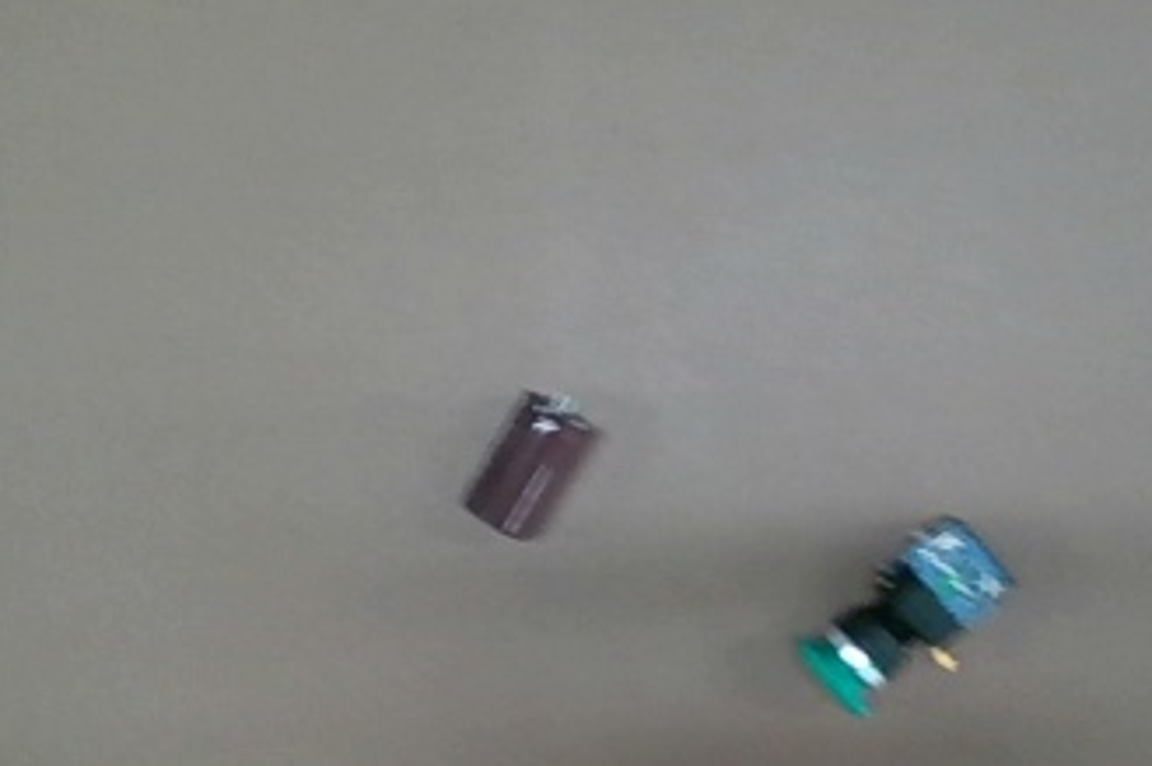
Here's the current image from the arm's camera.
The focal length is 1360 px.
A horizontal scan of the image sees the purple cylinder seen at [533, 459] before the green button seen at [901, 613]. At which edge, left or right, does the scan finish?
Right
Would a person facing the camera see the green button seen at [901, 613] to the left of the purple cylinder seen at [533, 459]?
Yes
